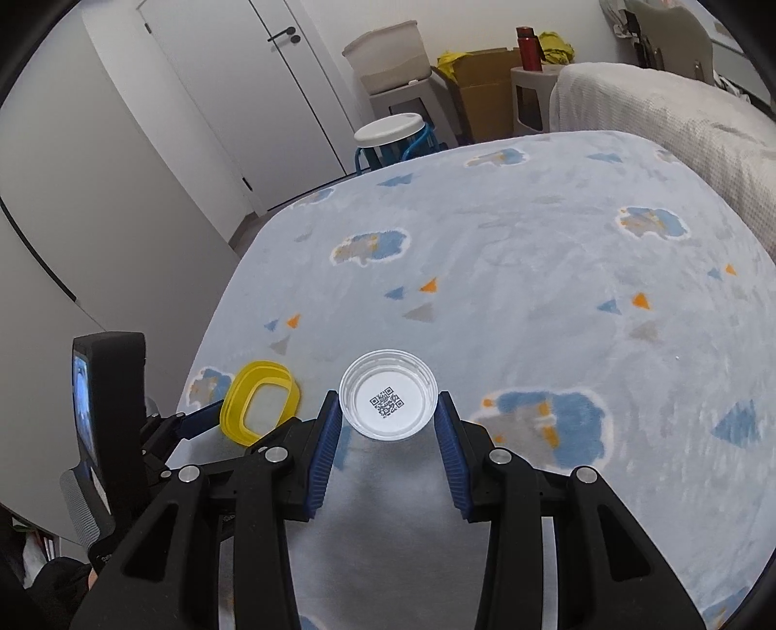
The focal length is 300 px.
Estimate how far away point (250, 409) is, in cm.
23.2
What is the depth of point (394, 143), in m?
0.888
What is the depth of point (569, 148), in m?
0.306
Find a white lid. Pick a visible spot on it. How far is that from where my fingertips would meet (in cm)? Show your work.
Where the fingertips would meet: at (390, 406), depth: about 12.9 cm
White lid: at (389, 392), depth: about 12.5 cm
Ahead = object depth - fingertip depth = 12.5 - 12.9 = -0.4 cm
Right of the fingertips: about -0.1 cm
Down from the fingertips: about -0.7 cm
Straight-line distance = sqrt(ahead^2 + right^2 + down^2) = sqrt((-0.4)^2 + (-0.1)^2 + (-0.7)^2) = 0.8 cm
